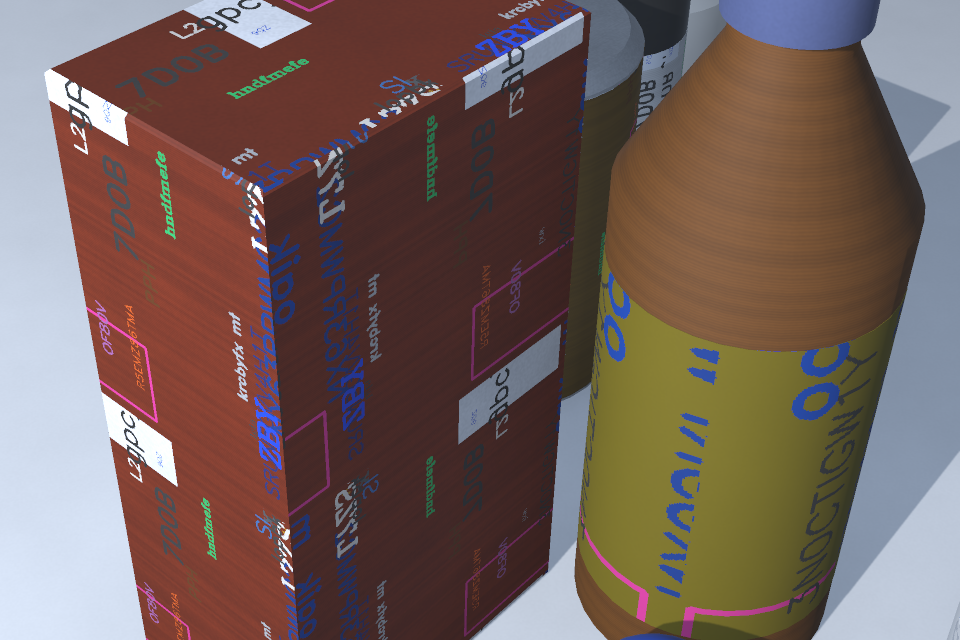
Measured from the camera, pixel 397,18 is 28.8 centimeters away.
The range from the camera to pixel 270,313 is 25.8 centimeters.
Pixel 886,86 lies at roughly 59.4 centimeters from the camera.
